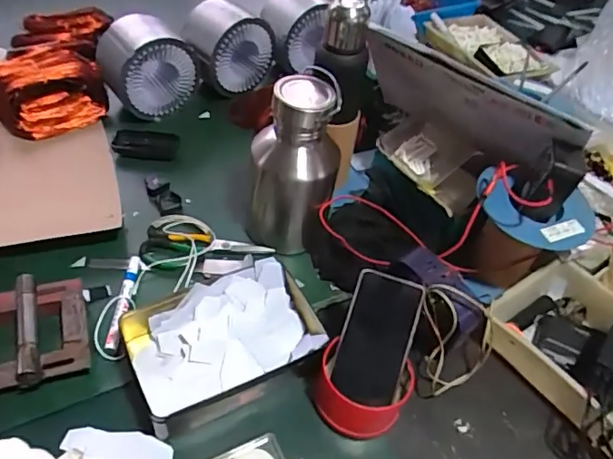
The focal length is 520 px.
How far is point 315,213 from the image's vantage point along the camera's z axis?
28.41 inches

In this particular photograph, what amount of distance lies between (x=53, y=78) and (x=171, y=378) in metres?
0.631

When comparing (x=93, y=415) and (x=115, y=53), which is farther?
(x=115, y=53)

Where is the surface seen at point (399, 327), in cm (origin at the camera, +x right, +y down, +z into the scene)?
(10.6, 11.3, 60.4)

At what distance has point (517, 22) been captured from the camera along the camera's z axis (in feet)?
4.644

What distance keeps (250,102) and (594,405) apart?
0.732 metres

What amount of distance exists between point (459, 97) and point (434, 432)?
1.450 ft

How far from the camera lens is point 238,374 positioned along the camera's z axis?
1.999 feet

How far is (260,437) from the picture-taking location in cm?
58.1

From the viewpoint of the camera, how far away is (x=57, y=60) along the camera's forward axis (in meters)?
0.947

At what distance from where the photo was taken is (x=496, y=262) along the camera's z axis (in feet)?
2.451

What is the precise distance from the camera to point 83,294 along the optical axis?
65.7 centimetres

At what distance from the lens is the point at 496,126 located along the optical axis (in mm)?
734

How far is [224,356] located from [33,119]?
606 millimetres

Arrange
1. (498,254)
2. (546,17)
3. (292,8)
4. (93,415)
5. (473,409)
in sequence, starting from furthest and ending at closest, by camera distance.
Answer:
(546,17), (292,8), (498,254), (473,409), (93,415)

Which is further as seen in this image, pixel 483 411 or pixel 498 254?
pixel 498 254

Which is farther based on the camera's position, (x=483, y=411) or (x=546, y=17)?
(x=546, y=17)

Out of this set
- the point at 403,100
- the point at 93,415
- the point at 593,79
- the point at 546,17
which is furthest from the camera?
the point at 546,17

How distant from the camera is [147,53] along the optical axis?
0.861 m

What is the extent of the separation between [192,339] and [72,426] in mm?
160

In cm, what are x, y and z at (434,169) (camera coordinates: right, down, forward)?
(19.5, -9.2, 80.7)

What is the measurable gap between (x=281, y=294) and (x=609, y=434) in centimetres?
39.6

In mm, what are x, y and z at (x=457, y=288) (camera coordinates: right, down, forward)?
(177, 69, 625)
